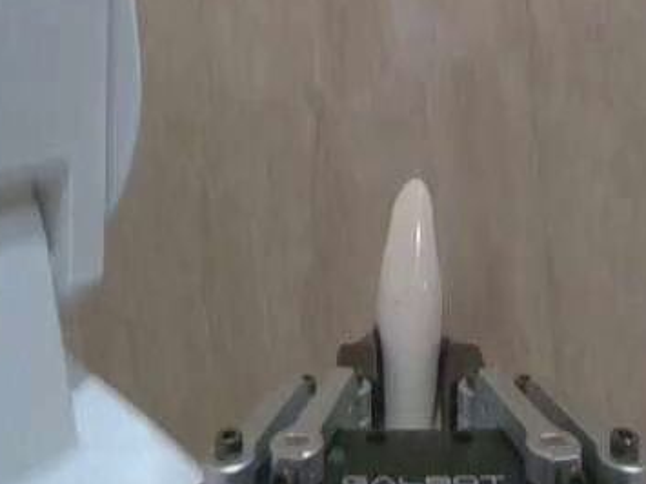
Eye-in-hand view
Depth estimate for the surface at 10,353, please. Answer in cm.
The surface at 10,353 has a depth from the camera of 21.9cm.
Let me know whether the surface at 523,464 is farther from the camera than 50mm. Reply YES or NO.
YES
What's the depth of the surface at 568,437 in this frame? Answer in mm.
The surface at 568,437 sits 121mm from the camera.
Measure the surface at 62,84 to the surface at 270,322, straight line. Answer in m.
Taking depth into account, the surface at 62,84 and the surface at 270,322 are 0.347m apart.
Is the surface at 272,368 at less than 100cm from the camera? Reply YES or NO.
YES
